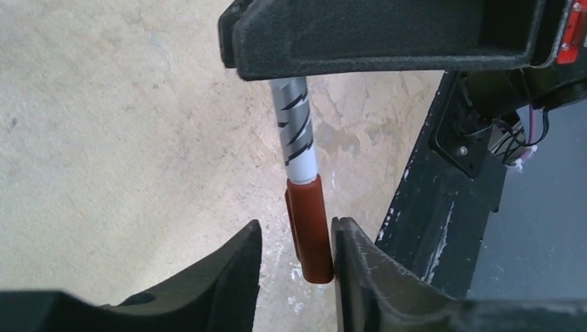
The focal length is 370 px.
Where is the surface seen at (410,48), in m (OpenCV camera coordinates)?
(0.032, -0.032, 0.099)

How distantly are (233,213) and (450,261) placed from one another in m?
0.213

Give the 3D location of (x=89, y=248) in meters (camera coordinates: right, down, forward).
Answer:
(-0.120, 0.049, 0.230)

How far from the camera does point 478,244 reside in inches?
14.39

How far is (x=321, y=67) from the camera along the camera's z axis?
0.091 metres

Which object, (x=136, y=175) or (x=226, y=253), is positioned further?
(x=136, y=175)

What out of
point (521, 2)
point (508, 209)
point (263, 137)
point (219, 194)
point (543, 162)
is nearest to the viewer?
point (521, 2)

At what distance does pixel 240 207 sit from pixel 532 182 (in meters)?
0.367

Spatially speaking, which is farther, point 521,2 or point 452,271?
point 452,271

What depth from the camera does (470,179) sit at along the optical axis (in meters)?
0.383

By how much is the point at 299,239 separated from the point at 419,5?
77 millimetres

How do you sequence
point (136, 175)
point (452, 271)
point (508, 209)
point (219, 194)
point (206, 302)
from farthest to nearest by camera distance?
point (508, 209) → point (452, 271) → point (219, 194) → point (136, 175) → point (206, 302)

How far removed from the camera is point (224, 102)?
11.43 inches

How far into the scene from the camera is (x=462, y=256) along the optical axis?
35.2cm

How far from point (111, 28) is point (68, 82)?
0.050 meters

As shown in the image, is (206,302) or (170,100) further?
(170,100)

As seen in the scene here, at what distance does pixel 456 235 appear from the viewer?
356 millimetres

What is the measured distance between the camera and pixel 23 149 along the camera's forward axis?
228 millimetres

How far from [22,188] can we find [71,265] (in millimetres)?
52

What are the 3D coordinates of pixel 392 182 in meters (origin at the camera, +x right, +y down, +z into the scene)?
(0.093, 0.016, 0.344)

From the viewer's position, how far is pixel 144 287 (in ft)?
0.779

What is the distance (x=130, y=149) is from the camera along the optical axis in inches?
9.96

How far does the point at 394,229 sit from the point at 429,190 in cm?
6.1
